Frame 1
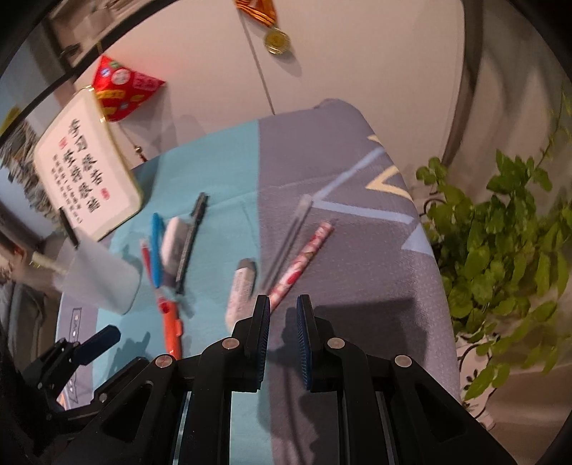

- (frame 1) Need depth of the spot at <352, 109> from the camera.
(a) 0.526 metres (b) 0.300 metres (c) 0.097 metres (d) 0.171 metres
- (b)
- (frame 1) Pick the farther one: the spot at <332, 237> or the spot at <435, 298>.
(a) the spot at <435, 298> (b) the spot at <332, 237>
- (b)
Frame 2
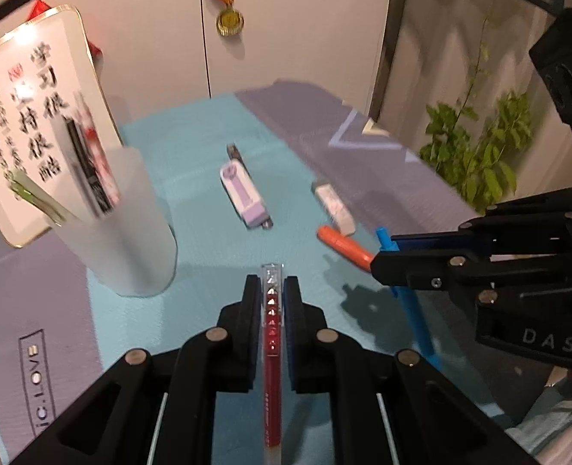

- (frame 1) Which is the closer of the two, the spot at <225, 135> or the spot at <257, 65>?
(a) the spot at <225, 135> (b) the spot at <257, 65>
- (a)
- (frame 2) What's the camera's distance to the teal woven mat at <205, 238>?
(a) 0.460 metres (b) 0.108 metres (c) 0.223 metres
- (c)
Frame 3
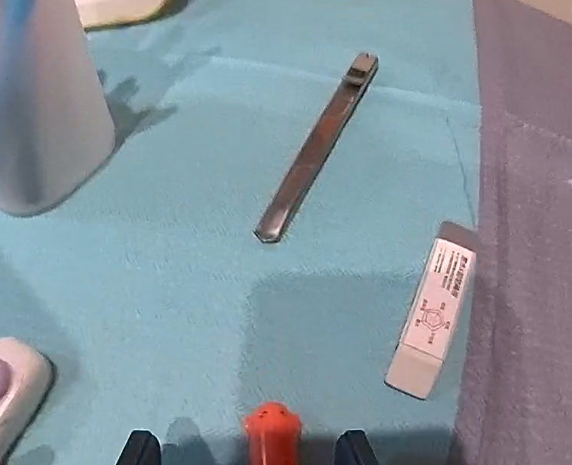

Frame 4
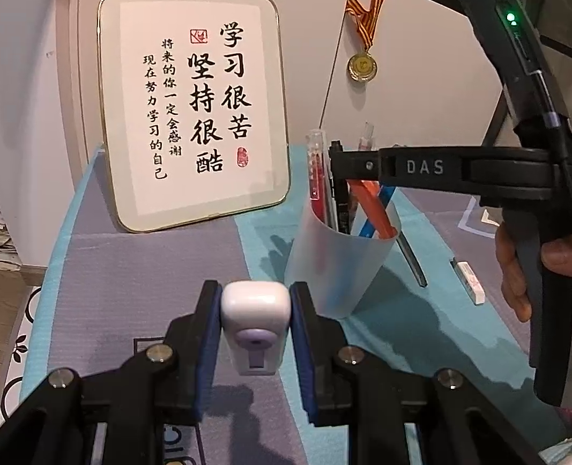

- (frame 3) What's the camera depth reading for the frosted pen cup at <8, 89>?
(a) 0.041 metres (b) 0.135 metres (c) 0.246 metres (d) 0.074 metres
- (b)
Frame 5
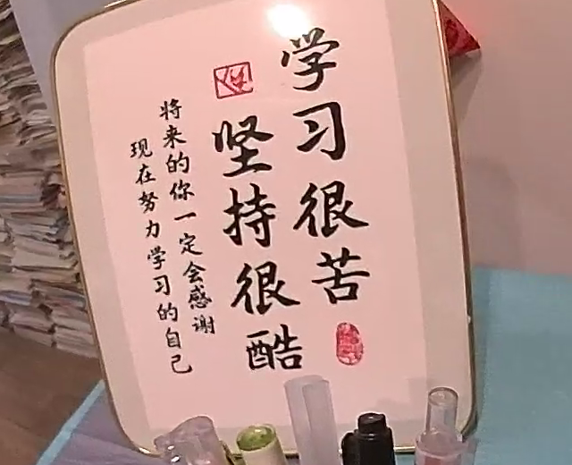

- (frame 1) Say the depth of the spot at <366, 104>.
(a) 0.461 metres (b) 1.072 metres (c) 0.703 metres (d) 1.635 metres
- (a)
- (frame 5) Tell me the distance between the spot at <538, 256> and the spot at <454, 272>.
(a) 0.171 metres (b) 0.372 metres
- (b)
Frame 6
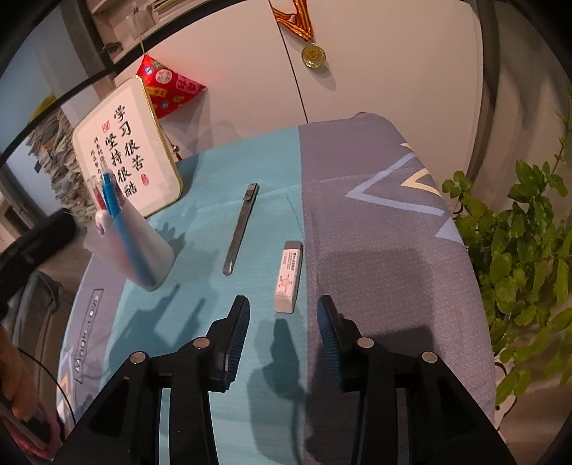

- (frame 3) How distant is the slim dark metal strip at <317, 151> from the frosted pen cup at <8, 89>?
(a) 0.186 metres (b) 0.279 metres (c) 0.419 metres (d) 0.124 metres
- (d)
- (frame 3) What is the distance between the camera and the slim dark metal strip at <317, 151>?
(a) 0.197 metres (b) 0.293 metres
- (a)
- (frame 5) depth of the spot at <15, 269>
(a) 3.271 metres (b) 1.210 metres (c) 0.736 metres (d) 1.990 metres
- (b)
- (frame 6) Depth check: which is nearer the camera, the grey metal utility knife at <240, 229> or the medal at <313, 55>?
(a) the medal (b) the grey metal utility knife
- (b)
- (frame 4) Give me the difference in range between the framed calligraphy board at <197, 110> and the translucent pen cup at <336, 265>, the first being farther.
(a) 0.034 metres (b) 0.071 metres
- (b)
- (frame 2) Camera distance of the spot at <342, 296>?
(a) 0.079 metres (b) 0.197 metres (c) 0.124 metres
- (b)
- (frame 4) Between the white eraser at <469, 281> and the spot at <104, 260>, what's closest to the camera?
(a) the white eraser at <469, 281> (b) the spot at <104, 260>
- (b)
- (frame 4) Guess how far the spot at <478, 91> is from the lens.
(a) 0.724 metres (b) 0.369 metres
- (a)
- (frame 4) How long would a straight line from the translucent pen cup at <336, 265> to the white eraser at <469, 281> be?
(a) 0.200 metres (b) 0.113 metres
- (a)
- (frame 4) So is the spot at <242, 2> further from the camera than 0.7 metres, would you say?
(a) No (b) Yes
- (a)
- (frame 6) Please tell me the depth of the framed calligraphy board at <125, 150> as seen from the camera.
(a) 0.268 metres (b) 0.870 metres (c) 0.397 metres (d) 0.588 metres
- (a)
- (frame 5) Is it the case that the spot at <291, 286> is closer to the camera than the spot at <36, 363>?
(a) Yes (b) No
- (a)
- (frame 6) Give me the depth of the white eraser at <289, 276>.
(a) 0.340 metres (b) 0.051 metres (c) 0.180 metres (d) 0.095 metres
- (c)
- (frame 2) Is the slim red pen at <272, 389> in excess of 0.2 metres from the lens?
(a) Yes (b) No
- (b)
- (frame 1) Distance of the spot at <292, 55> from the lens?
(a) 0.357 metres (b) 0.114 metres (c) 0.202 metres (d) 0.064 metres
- (a)
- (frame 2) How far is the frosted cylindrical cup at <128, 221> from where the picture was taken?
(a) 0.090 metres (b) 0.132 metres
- (b)
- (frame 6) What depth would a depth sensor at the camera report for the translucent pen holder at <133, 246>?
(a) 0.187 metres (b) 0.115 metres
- (a)
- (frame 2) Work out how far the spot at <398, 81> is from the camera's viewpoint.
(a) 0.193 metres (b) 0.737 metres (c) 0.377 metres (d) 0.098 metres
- (b)
